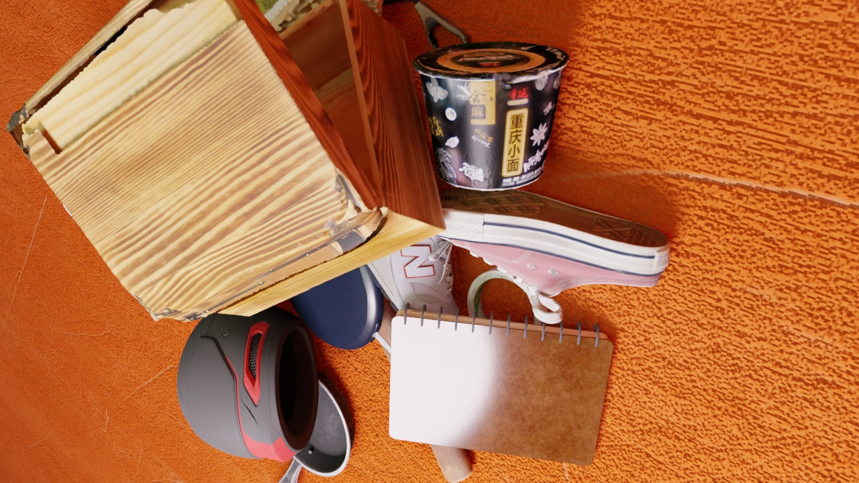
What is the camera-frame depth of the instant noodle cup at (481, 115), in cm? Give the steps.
Edges: (413, 60), (568, 60)
Real span across the line of sight ~ 14.4 cm
Apparent span = 568 - 413 = 155 px
Focal length ~ 620 px
Distance = focal length * real span / apparent span = 620 * 14.4 / 155 = 57.6 cm
